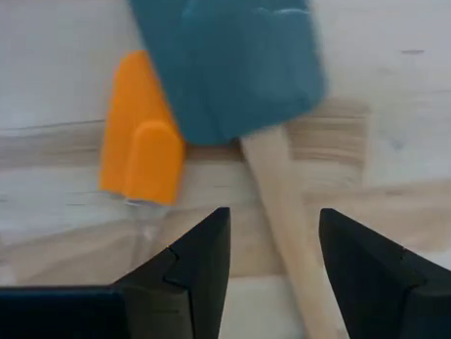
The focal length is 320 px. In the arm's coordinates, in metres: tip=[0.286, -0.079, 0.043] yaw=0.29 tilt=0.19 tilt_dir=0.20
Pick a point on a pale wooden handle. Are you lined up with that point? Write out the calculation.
Pale wooden handle: at (286, 222)
Where the gripper would land: (257, 183)
Gap right in the image: about 0.015 m
Gap up in the image: about -0.021 m
Image right, in the arm's axes = (cos(yaw), sin(yaw)) = (cos(0.29), sin(0.29)) = (0.958, 0.286)
Image up, in the arm's axes = (-sin(yaw), cos(yaw)) = (-0.286, 0.958)
Move = gap right * image right + gap up * image up = 0.015 * (0.958, 0.286) + (-0.021) * (-0.286, 0.958) = (0.020, -0.016) m
New position = tip + move = (0.286, -0.079) + (0.020, -0.016) = (0.306, -0.095) m
Length of the move = sqrt(0.020^2 + (-0.016)^2) = 0.026 m
Lined up (within 0.02 m)? 0.026 >= 0.02, so no
